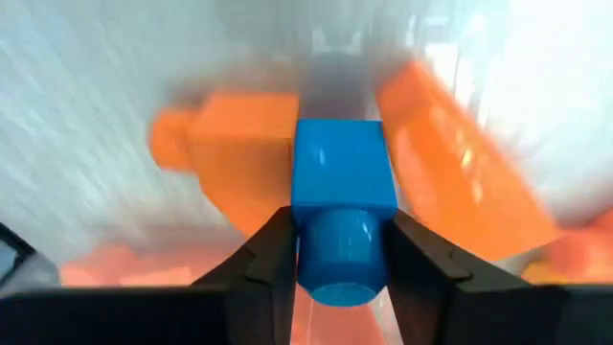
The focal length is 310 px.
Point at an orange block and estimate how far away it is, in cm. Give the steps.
Location: (466, 193)
Edge pixels: (412, 206), (491, 143)
Size in the image = √((491 - 412)² + (206 - 143)²) = 101 px
Real size ≈ 3.7 cm
Distance = focal length × real size / size in the image = 310 × 3.7 / 101 = 11.4 cm
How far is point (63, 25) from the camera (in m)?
0.119
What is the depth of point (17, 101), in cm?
14.3
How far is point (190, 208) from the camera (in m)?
0.184
